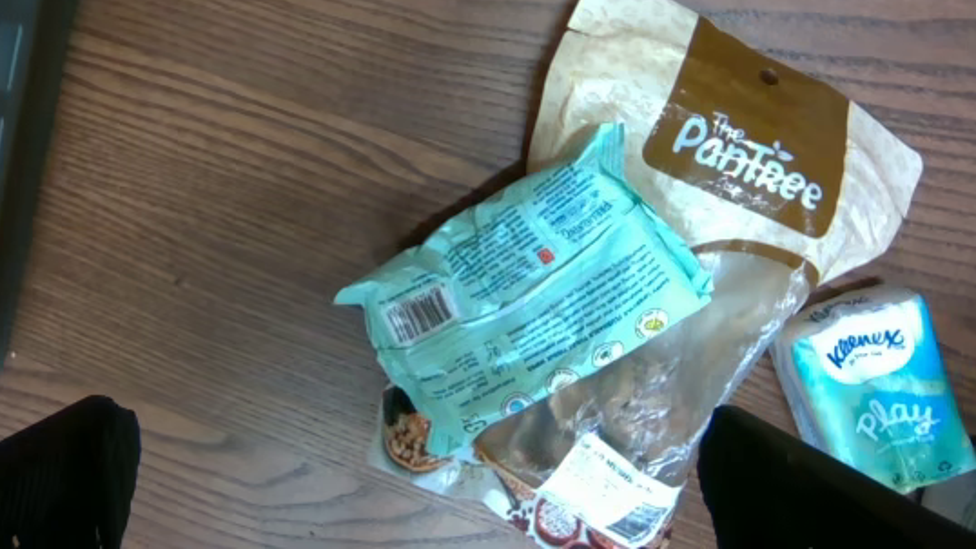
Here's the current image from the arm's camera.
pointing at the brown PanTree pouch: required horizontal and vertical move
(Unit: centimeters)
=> Right 12.5 cm, up 0.0 cm.
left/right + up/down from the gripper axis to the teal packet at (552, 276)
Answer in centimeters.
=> Right 5.2 cm, down 3.9 cm.
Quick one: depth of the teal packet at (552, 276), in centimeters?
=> Approximately 21.5 cm.
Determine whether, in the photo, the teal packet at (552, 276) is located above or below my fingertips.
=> Above.
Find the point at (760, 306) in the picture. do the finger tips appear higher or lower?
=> Lower.
